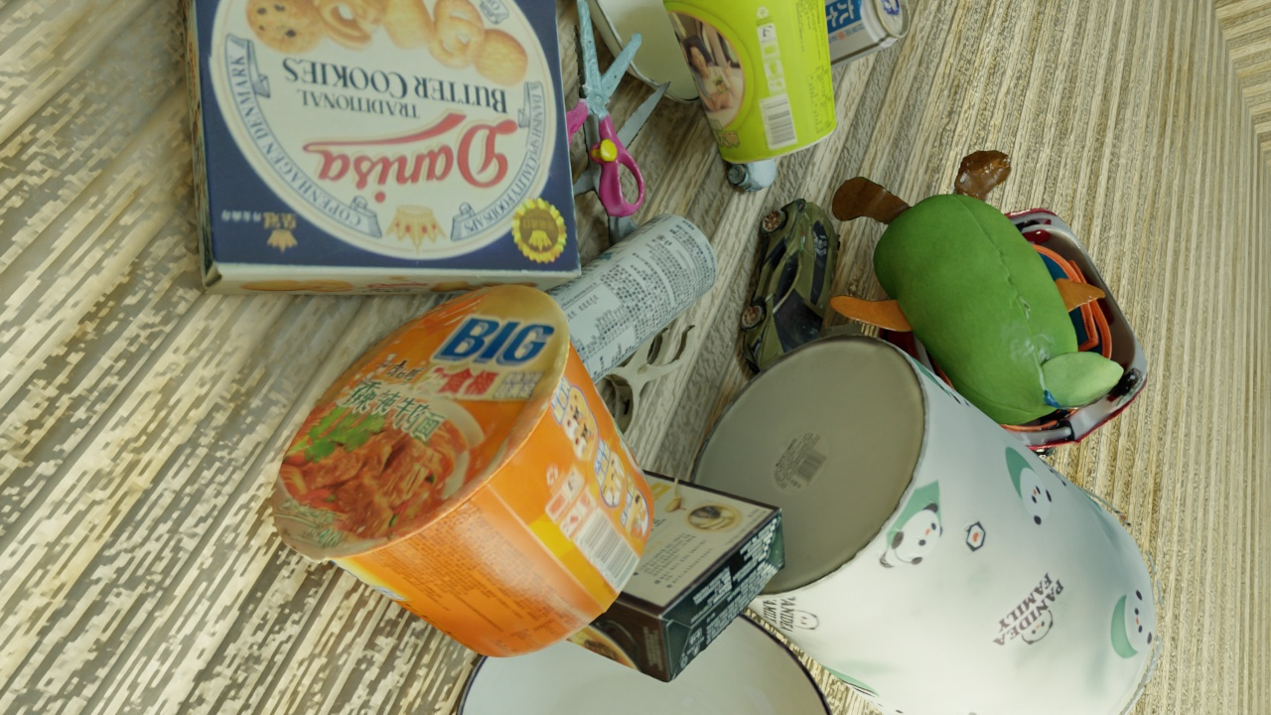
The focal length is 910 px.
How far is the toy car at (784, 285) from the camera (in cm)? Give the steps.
Opposite edges: (799, 198), (765, 368)
Real size: about 13.4 cm
Apparent size = sqrt((799 - 765)^2 + (368 - 198)^2) = 173 px
Depth = focal length * real size / apparent size = 910 * 13.4 / 173 = 70.5 cm
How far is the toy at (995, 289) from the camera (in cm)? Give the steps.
Opposite edges: (836, 296), (1106, 296)
Real size: about 20.4 cm
Apparent size = 1106 - 836 = 270 px
Depth = focal length * real size / apparent size = 910 * 20.4 / 270 = 68.8 cm
